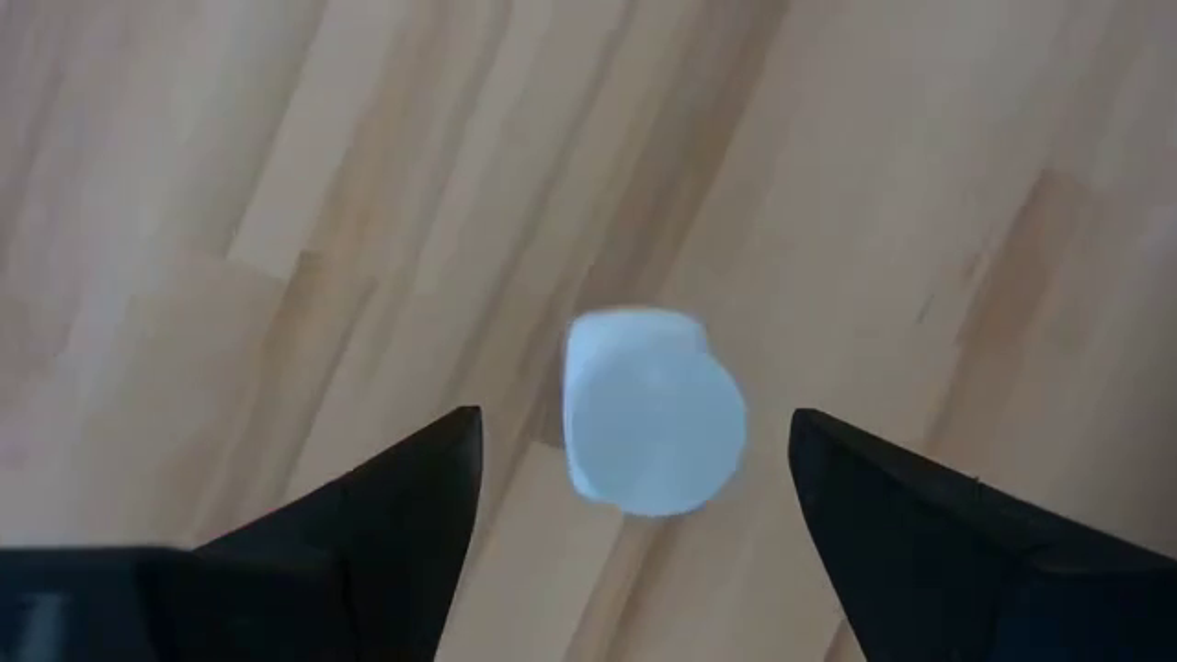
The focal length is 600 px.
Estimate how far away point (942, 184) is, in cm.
21.7
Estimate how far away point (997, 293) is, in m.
0.221
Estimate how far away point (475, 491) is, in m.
0.101
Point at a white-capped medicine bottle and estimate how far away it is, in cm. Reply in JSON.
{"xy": [655, 409], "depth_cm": 12.8}
